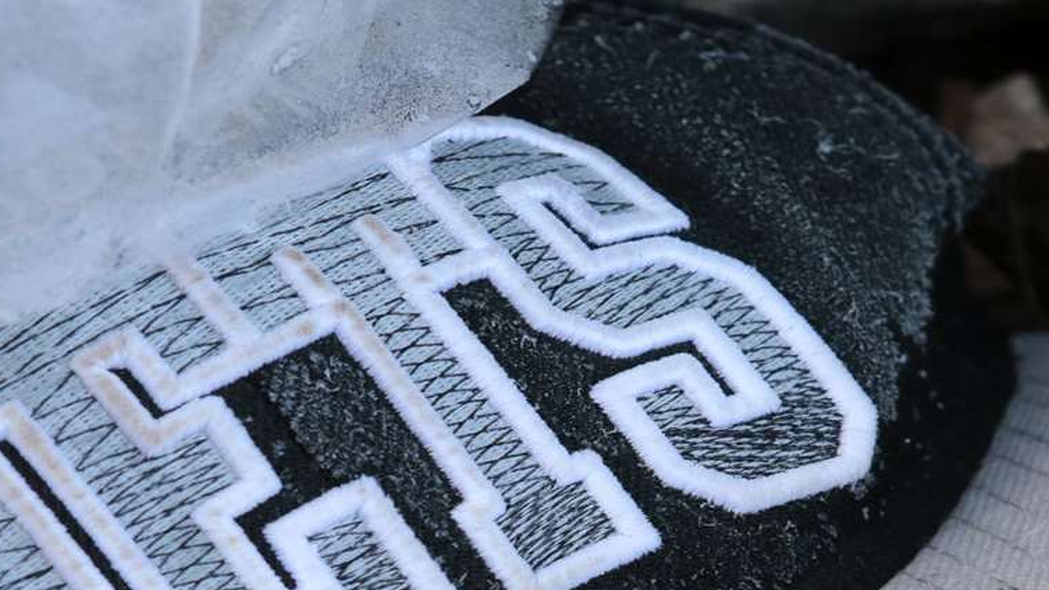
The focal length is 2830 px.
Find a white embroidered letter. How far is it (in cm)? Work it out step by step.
Position in the image: (654, 301)
Endpoints: (447, 130), (842, 483)
Span in pixels = sqrt((842 - 447)^2 + (483 - 130)^2) = 530 px
Real span: about 5.4 cm
Distance from the camera = focal length * real span / span in pixels = 2830 * 5.4 / 530 = 28.8 cm
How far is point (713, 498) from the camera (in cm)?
28.1
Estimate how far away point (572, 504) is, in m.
0.278
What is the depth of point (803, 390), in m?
0.288
